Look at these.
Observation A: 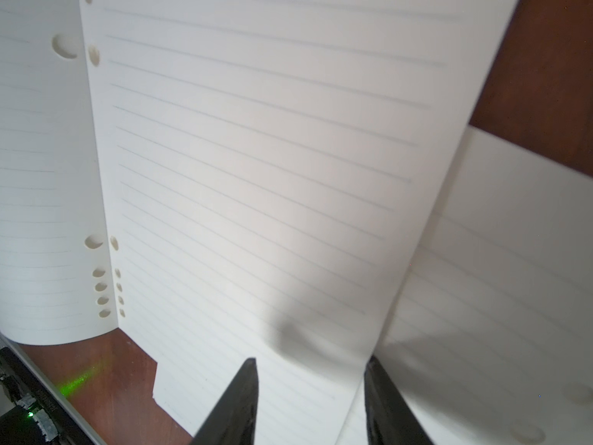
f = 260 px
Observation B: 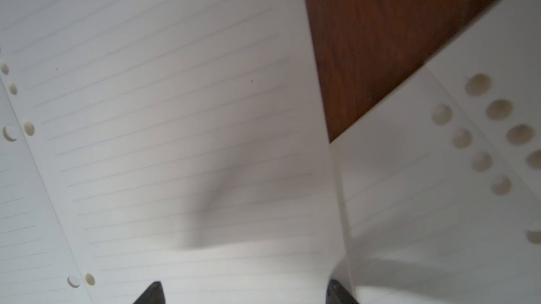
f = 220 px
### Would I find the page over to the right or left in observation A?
right

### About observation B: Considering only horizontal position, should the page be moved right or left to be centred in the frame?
right

